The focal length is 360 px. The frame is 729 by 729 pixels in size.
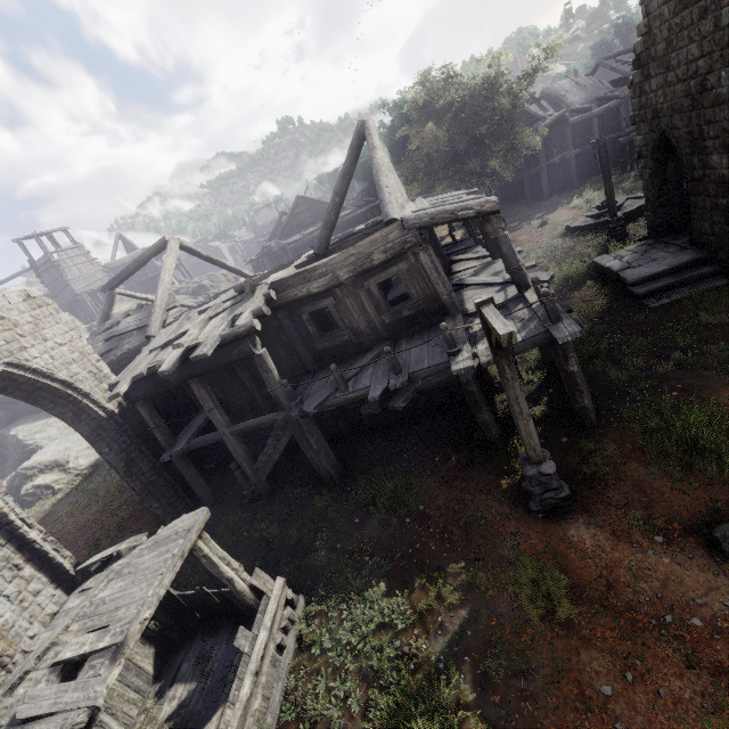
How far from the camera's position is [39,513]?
1755 centimetres

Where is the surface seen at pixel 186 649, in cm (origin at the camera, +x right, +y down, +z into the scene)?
(-394, 631, 806)

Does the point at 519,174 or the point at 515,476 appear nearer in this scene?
the point at 515,476

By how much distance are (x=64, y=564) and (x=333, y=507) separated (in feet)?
20.2

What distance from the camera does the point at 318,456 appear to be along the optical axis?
34.8 ft

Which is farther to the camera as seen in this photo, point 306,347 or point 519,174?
point 519,174

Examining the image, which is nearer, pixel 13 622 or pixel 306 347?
pixel 13 622

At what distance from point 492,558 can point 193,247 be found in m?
16.3

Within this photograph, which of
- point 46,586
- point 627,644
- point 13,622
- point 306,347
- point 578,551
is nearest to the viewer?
point 627,644

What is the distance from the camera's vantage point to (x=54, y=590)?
7957 millimetres

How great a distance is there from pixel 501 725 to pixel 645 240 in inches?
736

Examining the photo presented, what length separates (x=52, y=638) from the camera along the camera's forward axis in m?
5.73

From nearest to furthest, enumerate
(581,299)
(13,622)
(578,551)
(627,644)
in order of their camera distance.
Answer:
1. (627,644)
2. (578,551)
3. (13,622)
4. (581,299)

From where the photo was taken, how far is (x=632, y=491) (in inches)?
285

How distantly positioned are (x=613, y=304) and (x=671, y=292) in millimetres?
1636

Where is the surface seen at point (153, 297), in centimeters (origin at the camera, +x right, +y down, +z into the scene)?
(-1114, -351, 1922)

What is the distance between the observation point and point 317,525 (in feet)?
32.2

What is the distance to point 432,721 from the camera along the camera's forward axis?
5457 mm

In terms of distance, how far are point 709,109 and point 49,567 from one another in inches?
800

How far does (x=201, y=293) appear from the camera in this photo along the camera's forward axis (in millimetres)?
35656

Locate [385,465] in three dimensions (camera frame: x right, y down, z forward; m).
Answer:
(0.59, 2.81, 10.16)

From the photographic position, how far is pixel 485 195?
4253 cm

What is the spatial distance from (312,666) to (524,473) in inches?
211
